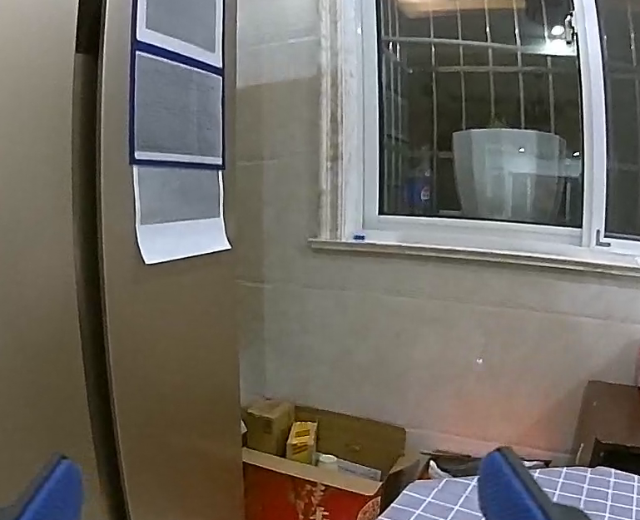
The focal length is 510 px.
Query: So how far away from us is pixel (584, 280) in this picture in centimeters?
Result: 125.2
Query: Is pixel (499, 116) more in the foreground than pixel (112, 19)? True or false?
Result: false
Query: Could you tell me how far apart pixel (499, 116) and pixel (64, 19) really are in centimeters?
Result: 123.4
Query: In this image, is pixel (12, 481) over 40 cm away from the camera? True or false?
Result: true
Query: which is deeper pixel (229, 121) or pixel (64, 19)
Result: pixel (229, 121)
Query: Tell me the distance between the camera and pixel (359, 348). Answer in centimeters.
Result: 155.4
